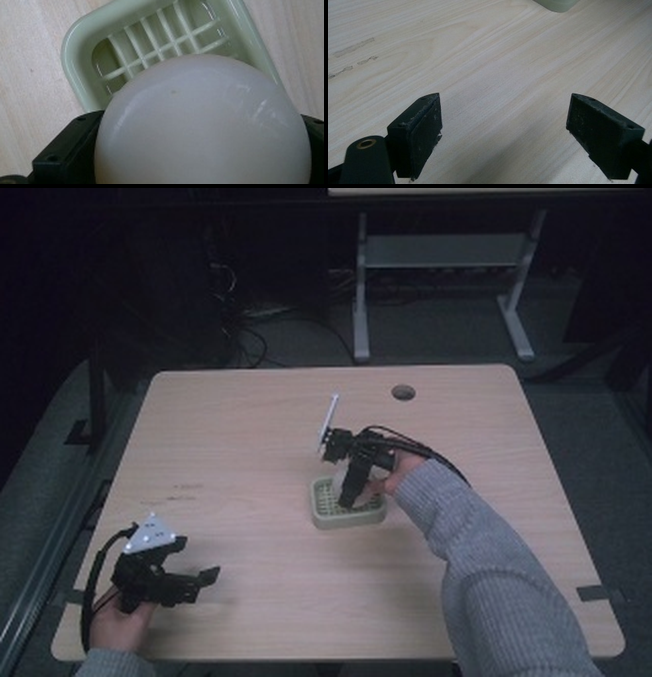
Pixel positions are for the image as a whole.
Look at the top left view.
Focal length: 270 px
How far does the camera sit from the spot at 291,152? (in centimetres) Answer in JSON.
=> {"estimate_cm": 7.3}
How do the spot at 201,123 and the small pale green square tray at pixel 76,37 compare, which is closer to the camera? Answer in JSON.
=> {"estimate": "spot at 201,123"}
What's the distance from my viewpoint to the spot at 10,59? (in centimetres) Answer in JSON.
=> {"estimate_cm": 15.3}
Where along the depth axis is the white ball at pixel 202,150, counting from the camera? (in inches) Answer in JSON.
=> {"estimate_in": 2.8}
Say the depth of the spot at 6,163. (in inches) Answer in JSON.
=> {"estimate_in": 6.1}
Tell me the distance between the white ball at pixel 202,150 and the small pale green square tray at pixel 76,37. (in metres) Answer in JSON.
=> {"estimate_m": 0.080}
